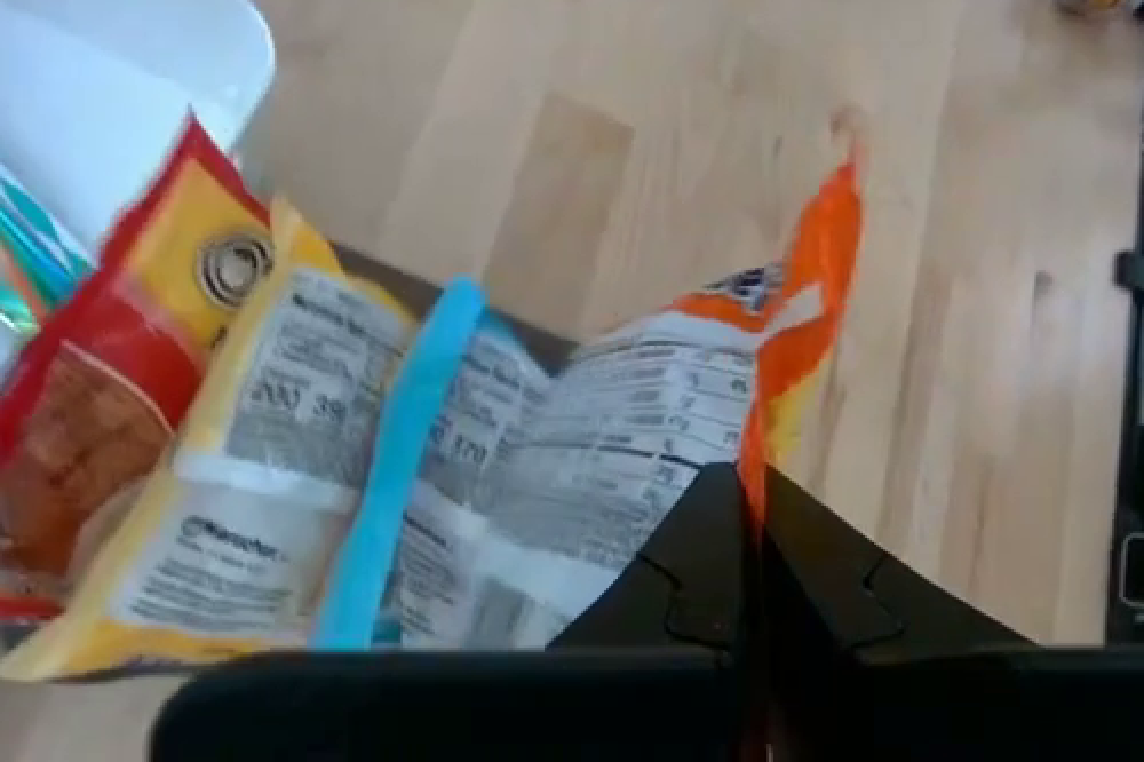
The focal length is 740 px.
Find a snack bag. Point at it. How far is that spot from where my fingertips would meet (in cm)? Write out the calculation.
Where the fingertips would meet: pixel (729, 487), depth: about 11.0 cm
Snack bag: pixel (204, 577), depth: about 18.3 cm
Ahead = object depth - fingertip depth = 18.3 - 11.0 = 7.3 cm
Right of the fingertips: about -12.3 cm
Down from the fingertips: about 3.6 cm
Straight-line distance = sqrt(ahead^2 + right^2 + down^2) = sqrt(7.3^2 + (-12.3)^2 + 3.6^2) = 14.7 cm
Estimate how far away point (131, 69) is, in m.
0.275
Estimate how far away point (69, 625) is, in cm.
16.4
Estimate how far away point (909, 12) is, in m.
0.468
